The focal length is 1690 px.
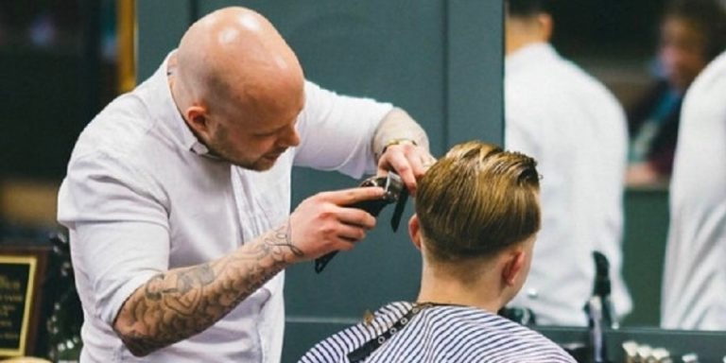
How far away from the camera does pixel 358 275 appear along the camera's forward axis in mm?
4352

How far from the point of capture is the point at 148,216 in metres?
3.19

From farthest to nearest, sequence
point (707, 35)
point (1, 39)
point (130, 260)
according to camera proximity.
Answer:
point (1, 39) → point (707, 35) → point (130, 260)

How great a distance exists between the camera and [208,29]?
124 inches

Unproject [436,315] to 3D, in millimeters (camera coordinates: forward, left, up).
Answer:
(2938, -127, -233)

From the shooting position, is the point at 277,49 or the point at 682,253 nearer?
the point at 277,49

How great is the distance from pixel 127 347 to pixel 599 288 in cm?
139

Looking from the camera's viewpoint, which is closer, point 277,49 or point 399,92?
point 277,49

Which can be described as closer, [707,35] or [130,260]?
[130,260]

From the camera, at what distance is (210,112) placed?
3.18m

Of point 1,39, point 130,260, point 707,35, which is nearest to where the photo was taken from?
point 130,260

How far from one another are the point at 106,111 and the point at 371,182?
59 cm

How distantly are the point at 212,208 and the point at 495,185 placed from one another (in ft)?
2.30

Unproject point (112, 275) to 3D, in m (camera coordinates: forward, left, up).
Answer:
(3.12, 0.46, -0.17)

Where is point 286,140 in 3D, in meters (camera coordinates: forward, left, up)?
(3.21, 0.14, 0.08)

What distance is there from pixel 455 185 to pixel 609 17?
15.6ft

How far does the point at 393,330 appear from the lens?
9.77 feet

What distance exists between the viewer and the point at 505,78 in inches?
173

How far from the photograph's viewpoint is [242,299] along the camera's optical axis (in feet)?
10.3

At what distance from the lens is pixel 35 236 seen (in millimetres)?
6242

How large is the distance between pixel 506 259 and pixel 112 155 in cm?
79

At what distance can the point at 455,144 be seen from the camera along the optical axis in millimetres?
4285

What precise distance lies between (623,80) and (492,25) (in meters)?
3.10
